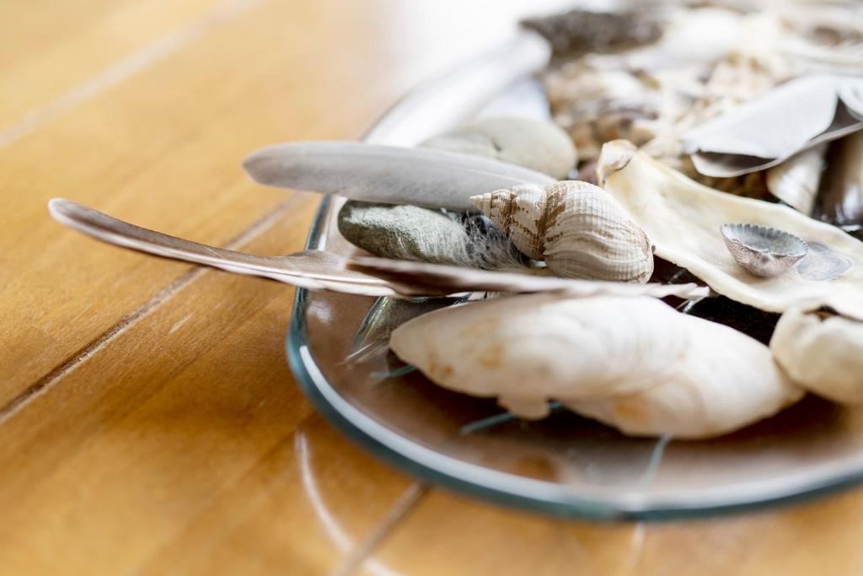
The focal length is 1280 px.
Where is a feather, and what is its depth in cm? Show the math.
Location: (385, 173)
Edge pixels: (243, 165), (553, 180)
Size in pixels = √((553 − 243)² + (180 − 165)²) = 310 px
True size ≈ 8.0 cm
Distance = focal length × true size ÷ size in pixels = 1280 × 8.0 ÷ 310 = 33.0 cm
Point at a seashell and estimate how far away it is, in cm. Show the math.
Location: (601, 363)
Edge pixels: (393, 332), (801, 391)
Size in pixels = √((801 − 393)² + (391 − 332)²) = 412 px
True size ≈ 8.6 cm
Distance = focal length × true size ÷ size in pixels = 1280 × 8.6 ÷ 412 = 26.7 cm
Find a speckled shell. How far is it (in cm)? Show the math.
Location: (572, 230)
Edge pixels: (474, 196), (651, 261)
Size in pixels = √((651 − 474)² + (261 − 196)²) = 189 px
True size ≈ 4.4 cm
Distance = focal length × true size ÷ size in pixels = 1280 × 4.4 ÷ 189 = 29.8 cm
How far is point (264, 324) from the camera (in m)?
0.323
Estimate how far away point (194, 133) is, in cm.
41.5
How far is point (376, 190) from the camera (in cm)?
32.6
